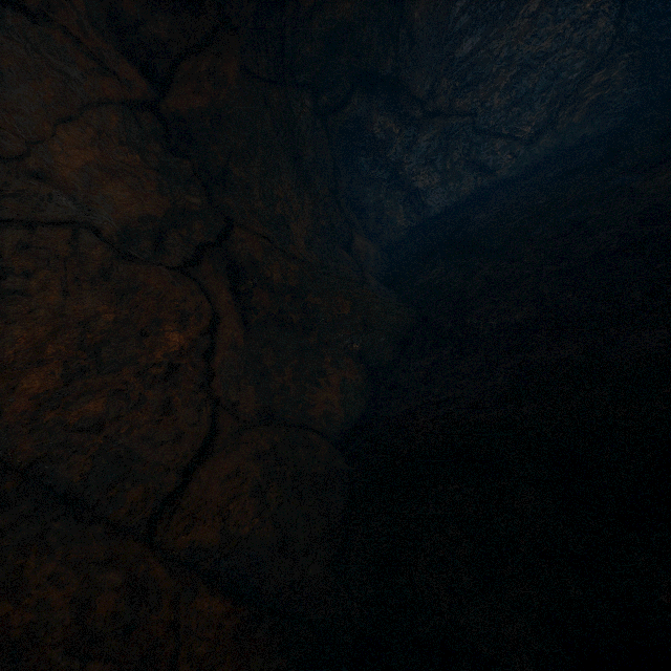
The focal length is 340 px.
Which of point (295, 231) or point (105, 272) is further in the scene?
point (295, 231)

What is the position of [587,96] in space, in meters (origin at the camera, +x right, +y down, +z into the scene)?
(4.57, -4.32, 6.08)

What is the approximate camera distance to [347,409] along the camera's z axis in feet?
12.1

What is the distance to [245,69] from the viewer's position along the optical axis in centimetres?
482

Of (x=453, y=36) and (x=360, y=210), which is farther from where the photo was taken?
(x=360, y=210)

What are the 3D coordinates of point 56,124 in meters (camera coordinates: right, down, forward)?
(-2.26, -1.71, 2.71)

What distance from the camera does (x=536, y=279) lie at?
12.2 ft

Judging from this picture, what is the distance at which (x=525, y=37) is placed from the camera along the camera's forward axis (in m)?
6.41

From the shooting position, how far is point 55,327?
222 centimetres

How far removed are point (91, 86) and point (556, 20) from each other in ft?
25.6

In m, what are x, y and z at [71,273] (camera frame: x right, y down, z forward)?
(-1.90, -0.45, 2.42)

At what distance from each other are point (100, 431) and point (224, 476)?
868 mm

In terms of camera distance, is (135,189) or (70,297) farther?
(135,189)

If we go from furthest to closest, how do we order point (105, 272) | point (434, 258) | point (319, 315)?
point (434, 258), point (319, 315), point (105, 272)

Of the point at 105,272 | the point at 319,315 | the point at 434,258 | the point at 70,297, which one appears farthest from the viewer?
the point at 434,258

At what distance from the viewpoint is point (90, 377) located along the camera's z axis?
7.42ft

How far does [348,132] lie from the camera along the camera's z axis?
773 centimetres

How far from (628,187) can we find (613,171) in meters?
0.86

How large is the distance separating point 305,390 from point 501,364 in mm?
1943

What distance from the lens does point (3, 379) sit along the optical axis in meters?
1.99

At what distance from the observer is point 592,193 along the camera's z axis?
441cm

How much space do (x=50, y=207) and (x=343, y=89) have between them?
6.26m

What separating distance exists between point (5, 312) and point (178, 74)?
3266 millimetres
